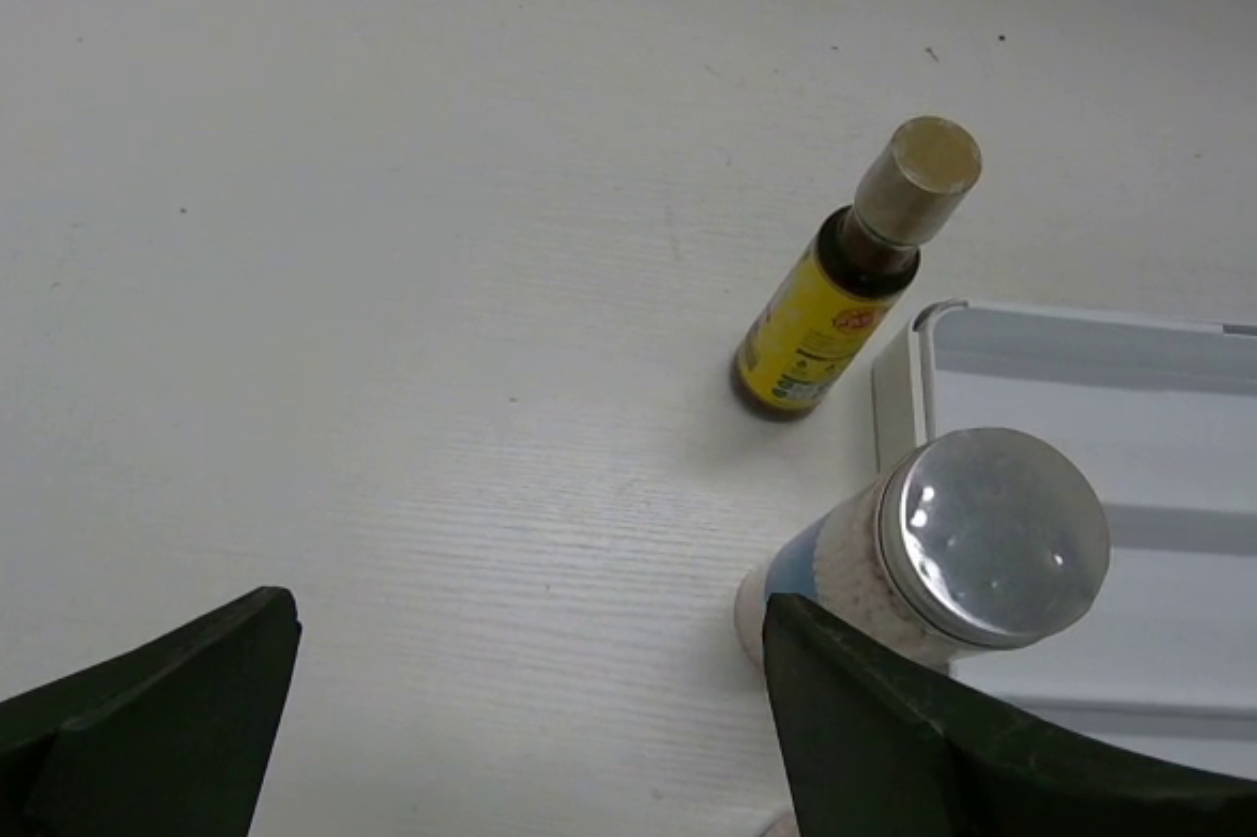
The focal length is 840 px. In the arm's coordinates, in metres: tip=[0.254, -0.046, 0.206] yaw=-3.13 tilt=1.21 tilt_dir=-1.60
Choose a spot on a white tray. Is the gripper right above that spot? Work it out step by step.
White tray: at (1144, 399)
Spot straight below the gripper: (493, 713)
Gap right in the image ≈ 0.298 m
Gap up in the image ≈ 0.145 m
Image right, in the arm's axes = (cos(yaw), sin(yaw)) = (cos(-3.13), sin(-3.13)) = (-1.000, -0.012)
Image up, in the arm's axes = (-sin(yaw), cos(yaw)) = (0.012, -1.000)
Move = gap right * image right + gap up * image up = 0.298 * (-1.000, -0.012) + 0.145 * (0.012, -1.000) = (-0.296, -0.149) m
Goal = tip + move = (0.254, -0.046) + (-0.296, -0.149) = (-0.042, -0.195) m
Distance to move = sqrt((-0.296)^2 + (-0.149)^2) = 0.331 m
Lined up (within 0.02 m)? 0.331 >= 0.02, so no
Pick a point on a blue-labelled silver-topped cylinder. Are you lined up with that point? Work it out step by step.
Blue-labelled silver-topped cylinder: at (973, 549)
Spot straight below the gripper: (493, 713)
Gap right in the image ≈ 0.114 m
Gap up in the image ≈ 0.028 m
Image right, in the arm's axes = (cos(yaw), sin(yaw)) = (cos(-3.13), sin(-3.13)) = (-1.000, -0.012)
Image up, in the arm's axes = (-sin(yaw), cos(yaw)) = (0.012, -1.000)
Move = gap right * image right + gap up * image up = 0.114 * (-1.000, -0.012) + 0.028 * (0.012, -1.000) = (-0.114, -0.029) m
Goal = tip + move = (0.254, -0.046) + (-0.114, -0.029) = (0.140, -0.075) m
Distance to move = sqrt((-0.114)^2 + (-0.029)^2) = 0.118 m
Lined up (within 0.02 m)? 0.118 >= 0.02, so no
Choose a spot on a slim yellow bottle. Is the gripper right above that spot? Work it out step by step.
Slim yellow bottle: at (859, 262)
Spot straight below the gripper: (493, 713)
Gap right in the image ≈ 0.113 m
Gap up in the image ≈ 0.136 m
Image right, in the arm's axes = (cos(yaw), sin(yaw)) = (cos(-3.13), sin(-3.13)) = (-1.000, -0.012)
Image up, in the arm's axes = (-sin(yaw), cos(yaw)) = (0.012, -1.000)
Move = gap right * image right + gap up * image up = 0.113 * (-1.000, -0.012) + 0.136 * (0.012, -1.000) = (-0.111, -0.137) m
Goal = tip + move = (0.254, -0.046) + (-0.111, -0.137) = (0.143, -0.183) m
Distance to move = sqrt((-0.111)^2 + (-0.137)^2) = 0.176 m
Lined up (within 0.02 m)? 0.176 >= 0.02, so no
